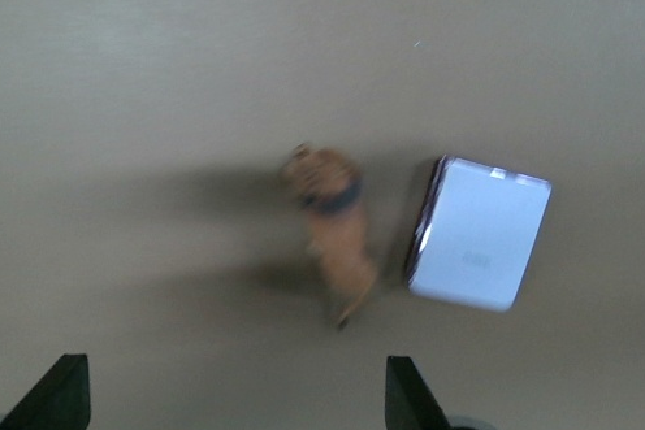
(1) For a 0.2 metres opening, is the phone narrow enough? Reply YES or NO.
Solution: YES
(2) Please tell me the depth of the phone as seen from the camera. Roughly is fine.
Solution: 0.31 metres
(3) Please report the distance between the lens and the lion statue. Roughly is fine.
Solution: 0.28 metres
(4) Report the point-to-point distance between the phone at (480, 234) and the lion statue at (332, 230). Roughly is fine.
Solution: 0.10 metres
